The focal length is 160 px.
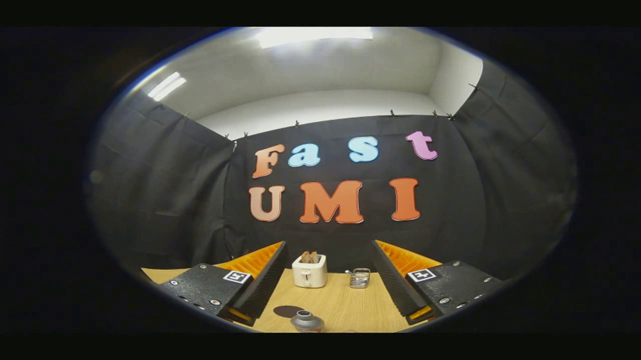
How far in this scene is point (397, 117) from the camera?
1020 millimetres

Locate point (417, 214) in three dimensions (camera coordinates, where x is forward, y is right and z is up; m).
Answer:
(0.864, 0.552, -0.190)

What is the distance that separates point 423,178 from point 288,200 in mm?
892

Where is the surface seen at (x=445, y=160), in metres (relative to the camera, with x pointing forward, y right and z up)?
(0.875, 0.812, 0.205)

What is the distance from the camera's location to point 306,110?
55.63 inches

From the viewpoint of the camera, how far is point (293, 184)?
1.072m

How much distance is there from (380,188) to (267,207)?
2.517 ft

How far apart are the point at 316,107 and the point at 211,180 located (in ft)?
3.949

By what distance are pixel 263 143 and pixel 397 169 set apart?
1.024 meters

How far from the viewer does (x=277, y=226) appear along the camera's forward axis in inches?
40.91

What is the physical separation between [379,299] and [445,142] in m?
1.174

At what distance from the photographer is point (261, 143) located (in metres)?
1.218

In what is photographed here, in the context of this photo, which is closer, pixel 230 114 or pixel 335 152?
pixel 335 152

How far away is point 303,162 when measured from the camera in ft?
3.580

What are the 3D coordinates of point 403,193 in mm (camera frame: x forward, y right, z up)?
(908, 472, -49)

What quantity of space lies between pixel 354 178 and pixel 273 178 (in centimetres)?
56.0

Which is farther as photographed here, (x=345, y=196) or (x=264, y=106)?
(x=264, y=106)

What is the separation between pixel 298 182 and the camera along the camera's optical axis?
1.067 meters

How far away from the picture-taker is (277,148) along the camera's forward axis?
1166mm

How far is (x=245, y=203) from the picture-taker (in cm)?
113.5
